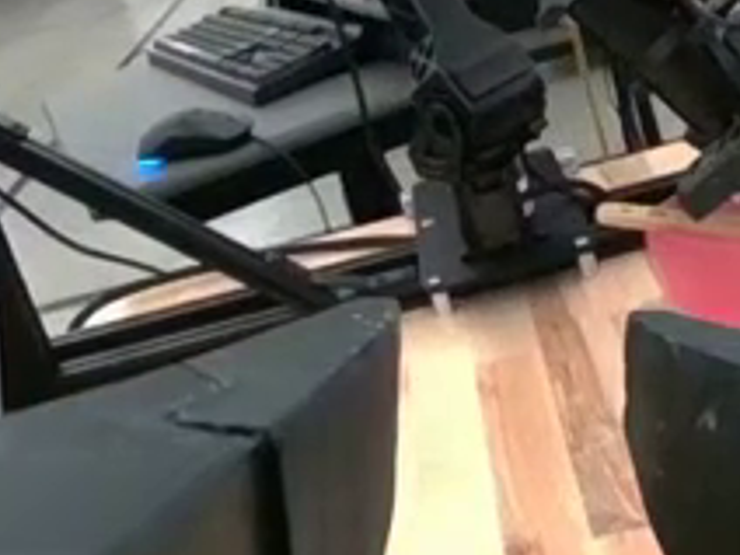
| camera distance difference the point at (148, 89) vs the point at (462, 315) | 61.4 centimeters |
| camera distance difference the point at (270, 26) vs the point at (375, 267) | 51.3 centimeters |
| depth at the point at (476, 521) | 59.3 centimeters |
| camera-to-point at (633, 8) distance | 62.2 centimeters |
